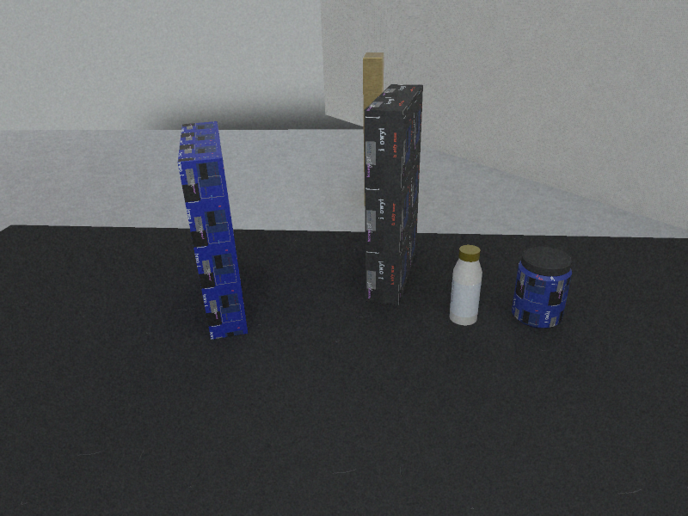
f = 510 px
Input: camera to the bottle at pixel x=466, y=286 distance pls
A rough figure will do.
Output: approx. 760 millimetres
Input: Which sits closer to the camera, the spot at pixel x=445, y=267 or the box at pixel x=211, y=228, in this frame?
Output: the box at pixel x=211, y=228
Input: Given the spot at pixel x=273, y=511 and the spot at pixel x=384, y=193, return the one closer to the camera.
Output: the spot at pixel x=273, y=511
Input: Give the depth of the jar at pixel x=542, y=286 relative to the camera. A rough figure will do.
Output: approx. 741 millimetres
